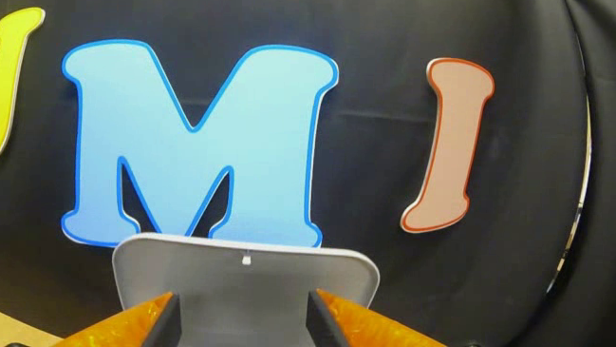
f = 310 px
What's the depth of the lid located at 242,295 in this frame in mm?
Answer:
195 mm
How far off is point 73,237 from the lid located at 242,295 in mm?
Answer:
293 mm
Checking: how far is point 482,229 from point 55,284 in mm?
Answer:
762 mm
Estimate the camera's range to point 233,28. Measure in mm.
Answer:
330 mm
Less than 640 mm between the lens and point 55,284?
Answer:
yes
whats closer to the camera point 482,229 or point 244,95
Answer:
point 244,95
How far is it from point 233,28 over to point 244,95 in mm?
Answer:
104 mm
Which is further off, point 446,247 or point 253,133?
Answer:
point 446,247
